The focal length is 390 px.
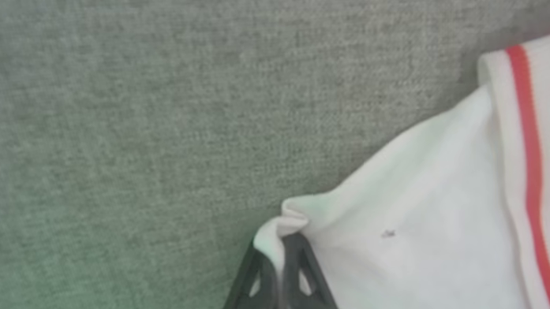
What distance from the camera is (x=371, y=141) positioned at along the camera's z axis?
0.102 m

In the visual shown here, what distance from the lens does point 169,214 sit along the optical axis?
0.321ft

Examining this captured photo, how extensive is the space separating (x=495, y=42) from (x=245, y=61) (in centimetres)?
6.8

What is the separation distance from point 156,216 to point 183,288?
0.068ft

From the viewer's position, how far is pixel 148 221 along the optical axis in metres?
0.097

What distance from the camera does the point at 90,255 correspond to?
9.7cm

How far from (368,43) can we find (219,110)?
4.1cm

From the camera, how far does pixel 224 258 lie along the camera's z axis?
0.331ft

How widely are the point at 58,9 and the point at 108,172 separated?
0.127 feet

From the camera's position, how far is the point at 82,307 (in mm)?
98

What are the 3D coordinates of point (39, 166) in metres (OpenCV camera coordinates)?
(-0.056, 0.003, 0.093)

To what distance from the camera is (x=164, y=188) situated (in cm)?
9.7

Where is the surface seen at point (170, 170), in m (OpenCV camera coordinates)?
(-0.026, 0.004, 0.097)

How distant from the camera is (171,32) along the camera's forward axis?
93mm

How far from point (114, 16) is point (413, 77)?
0.246 ft

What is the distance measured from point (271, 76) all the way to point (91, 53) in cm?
4.2

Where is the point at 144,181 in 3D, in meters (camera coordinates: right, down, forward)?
(-0.032, 0.007, 0.096)

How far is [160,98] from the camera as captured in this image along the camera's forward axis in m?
0.094
